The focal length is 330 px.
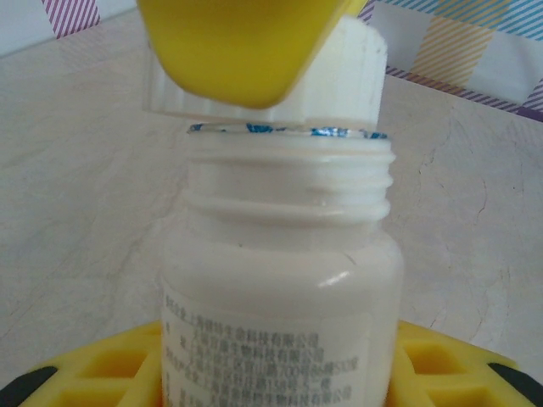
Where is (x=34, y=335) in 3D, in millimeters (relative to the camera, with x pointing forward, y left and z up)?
(203, 143, -81)

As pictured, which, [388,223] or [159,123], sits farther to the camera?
[159,123]

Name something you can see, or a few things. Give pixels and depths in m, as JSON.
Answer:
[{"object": "white cap", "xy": [349, 74], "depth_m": 0.047}, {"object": "white bottle", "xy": [280, 288], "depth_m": 0.047}]

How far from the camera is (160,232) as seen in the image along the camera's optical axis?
264 millimetres

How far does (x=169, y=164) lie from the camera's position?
319 millimetres

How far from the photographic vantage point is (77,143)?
32.7cm

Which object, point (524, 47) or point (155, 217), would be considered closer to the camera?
point (155, 217)

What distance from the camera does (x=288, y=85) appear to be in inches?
1.60

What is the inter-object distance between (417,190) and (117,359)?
32.2cm

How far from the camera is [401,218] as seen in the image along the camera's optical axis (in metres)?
0.302

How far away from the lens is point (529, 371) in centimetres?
21.7

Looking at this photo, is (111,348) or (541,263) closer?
(111,348)

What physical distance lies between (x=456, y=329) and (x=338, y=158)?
24.1 cm

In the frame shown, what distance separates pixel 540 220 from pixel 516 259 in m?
0.070

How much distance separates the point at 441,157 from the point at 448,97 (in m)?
0.157

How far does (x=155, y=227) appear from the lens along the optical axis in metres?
0.267

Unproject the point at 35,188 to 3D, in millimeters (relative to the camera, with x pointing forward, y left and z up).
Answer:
(283, 199, 14)

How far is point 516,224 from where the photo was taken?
311mm
